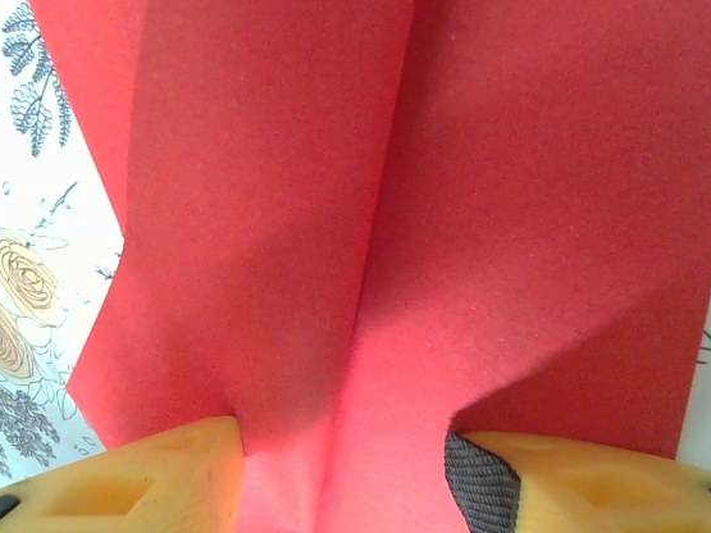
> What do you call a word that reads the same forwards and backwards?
A palindrome
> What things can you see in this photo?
There is a folded red sheet of material, two yellow gripper fingers, and a white surface with a printed design.
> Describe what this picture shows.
A close view from a gripper with yellow fingers shows a creased red sheet lying on a white surface with a floral print.
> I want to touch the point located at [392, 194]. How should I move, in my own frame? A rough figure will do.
right by 0 cm, then up by 5 cm, then back by 0 cm
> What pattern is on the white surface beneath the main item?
It has a printed botanical design with dark leafy sprigs and pale orange flowers.
